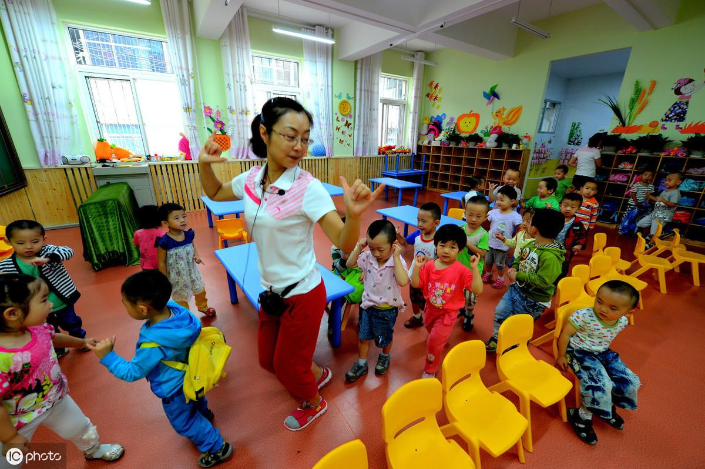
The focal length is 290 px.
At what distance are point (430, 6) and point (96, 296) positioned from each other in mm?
6000

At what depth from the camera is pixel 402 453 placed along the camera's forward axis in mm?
1160

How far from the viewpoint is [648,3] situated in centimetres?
421

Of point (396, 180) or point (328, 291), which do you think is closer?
point (328, 291)

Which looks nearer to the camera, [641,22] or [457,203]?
[641,22]

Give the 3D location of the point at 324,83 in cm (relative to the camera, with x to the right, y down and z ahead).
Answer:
(-66, -359, 678)

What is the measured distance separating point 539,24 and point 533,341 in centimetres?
729

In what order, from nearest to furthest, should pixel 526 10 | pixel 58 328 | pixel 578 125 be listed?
pixel 58 328 → pixel 526 10 → pixel 578 125

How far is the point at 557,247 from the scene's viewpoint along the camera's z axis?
1.94 metres

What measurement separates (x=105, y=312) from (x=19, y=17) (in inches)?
189

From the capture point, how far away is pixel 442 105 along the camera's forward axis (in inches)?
330

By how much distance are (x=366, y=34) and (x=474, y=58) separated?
317 cm

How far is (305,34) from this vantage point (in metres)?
5.03

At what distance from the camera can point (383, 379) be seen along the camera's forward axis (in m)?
1.93

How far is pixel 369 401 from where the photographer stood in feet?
5.81

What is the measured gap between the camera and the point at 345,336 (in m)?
2.34

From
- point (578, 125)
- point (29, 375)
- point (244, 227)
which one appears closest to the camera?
point (29, 375)

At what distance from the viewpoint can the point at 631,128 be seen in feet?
17.5

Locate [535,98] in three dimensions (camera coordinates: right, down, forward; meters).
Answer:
(4.09, -3.04, 6.39)

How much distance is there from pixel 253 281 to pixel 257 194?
104 cm

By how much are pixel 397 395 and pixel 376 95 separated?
25.9ft

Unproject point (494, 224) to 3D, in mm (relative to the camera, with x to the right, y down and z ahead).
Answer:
(1512, -110, 3045)

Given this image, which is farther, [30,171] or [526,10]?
[526,10]
